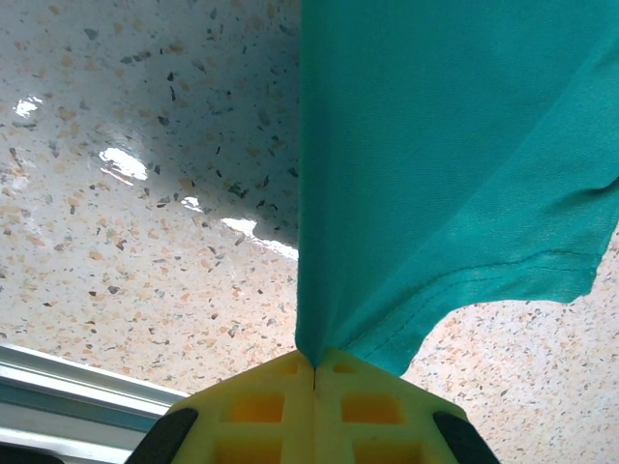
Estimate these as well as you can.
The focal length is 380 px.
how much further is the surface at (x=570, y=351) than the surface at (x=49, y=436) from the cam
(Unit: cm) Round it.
Measured from the camera, the surface at (x=570, y=351) sits behind the surface at (x=49, y=436) by 4 centimetres.

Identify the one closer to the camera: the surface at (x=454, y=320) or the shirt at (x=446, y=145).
Looking at the surface at (x=454, y=320) and the shirt at (x=446, y=145), the camera sits closer to the shirt at (x=446, y=145).

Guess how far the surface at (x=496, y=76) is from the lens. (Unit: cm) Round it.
The range from the camera to the surface at (x=496, y=76) is 11 centimetres.

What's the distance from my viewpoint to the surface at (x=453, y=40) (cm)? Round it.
From where the picture was taken, the surface at (x=453, y=40) is about 10 centimetres away.

